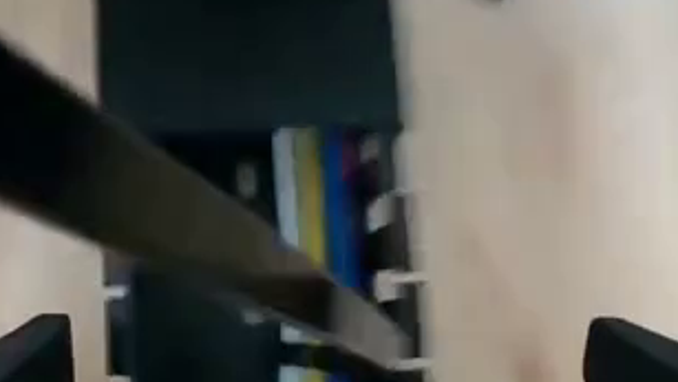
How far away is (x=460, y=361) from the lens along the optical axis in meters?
0.16

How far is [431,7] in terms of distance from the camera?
7.06 inches

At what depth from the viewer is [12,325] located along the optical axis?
14.5cm

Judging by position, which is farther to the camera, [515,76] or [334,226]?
[515,76]

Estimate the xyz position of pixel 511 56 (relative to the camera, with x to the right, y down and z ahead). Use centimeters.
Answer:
(4.2, -3.3, 18.1)

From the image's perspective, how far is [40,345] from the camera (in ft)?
0.29

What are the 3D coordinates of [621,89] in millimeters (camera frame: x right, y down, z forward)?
(69, -25, 185)

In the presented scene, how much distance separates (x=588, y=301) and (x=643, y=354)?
80 mm

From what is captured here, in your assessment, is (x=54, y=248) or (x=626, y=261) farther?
(x=626, y=261)

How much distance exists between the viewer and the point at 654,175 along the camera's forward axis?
0.18m

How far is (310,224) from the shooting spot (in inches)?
5.08

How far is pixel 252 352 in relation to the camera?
0.14 metres

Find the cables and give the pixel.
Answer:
(305,378)

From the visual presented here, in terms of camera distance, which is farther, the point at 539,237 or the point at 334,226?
the point at 539,237

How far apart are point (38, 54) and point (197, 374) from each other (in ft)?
0.27

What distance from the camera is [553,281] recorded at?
0.561ft

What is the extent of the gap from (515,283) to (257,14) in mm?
88

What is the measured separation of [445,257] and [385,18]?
2.43 inches
